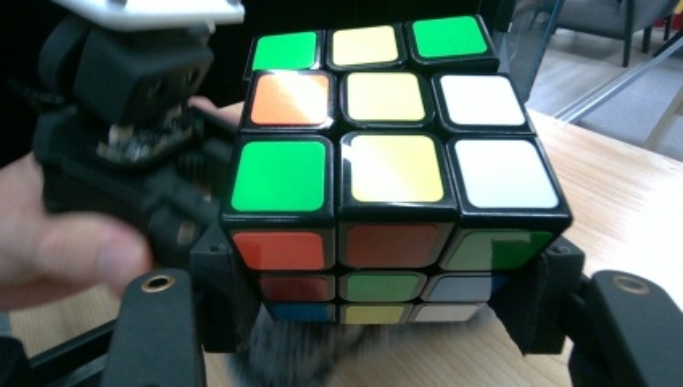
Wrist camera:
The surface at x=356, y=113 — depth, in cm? It's 7.4 centimeters away.
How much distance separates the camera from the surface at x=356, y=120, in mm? Around 73 millimeters.
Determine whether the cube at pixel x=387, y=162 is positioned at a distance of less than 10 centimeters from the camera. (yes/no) Yes
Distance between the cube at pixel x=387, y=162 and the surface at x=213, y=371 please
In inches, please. It comes to 8.0 inches.
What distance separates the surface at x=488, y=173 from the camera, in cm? That's 6.6 centimeters.
